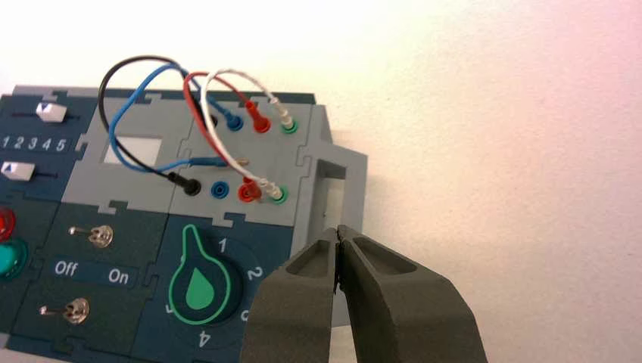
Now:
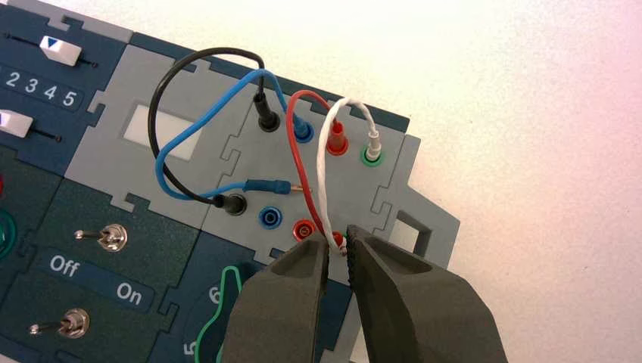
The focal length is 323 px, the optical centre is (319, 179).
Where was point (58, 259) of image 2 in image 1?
[61, 264]
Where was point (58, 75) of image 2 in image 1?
[52, 131]
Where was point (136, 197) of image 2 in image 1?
[117, 202]
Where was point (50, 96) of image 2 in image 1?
[46, 147]
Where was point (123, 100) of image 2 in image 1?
[101, 137]
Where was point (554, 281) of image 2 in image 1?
[492, 207]
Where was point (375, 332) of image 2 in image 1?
on the gripper
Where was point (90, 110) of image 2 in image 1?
[77, 149]
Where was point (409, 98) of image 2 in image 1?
[334, 93]
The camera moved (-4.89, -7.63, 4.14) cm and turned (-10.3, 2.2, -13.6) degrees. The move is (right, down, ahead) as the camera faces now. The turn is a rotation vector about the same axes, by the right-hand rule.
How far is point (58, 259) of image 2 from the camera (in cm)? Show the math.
Same point in image 1: (61, 264)
Lens distortion: small
Without the rotation = (61, 264) rotated by (10.3, -2.2, 13.6) degrees = (38, 141)
Shift in y = 141 - 259 = -118 px
Pixels from centre = 141 - 179 = -38 px
Depth = (focal length × move down - pixels from centre × move ahead) / shift = (323 × (-7.63) - (-38) × 4.14) / (-118) = (-2464.49 - (-157.32)) / (-118) = -2307.17 / (-118) = 19.6 cm
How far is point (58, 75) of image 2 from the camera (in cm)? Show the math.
Same point in image 1: (52, 131)
Lens distortion: small
Without the rotation = (52, 131) rotated by (10.3, -2.2, 13.6) degrees = (40, -4)
Shift in y = -4 - 75 = -79 px
Pixels from centre = -4 - 179 = -183 px
Depth = (focal length × move down - pixels from centre × move ahead) / shift = (323 × (-7.63) - (-183) × 4.14) / (-79) = (-2464.49 - (-757.62)) / (-79) = -1706.87 / (-79) = 21.6 cm
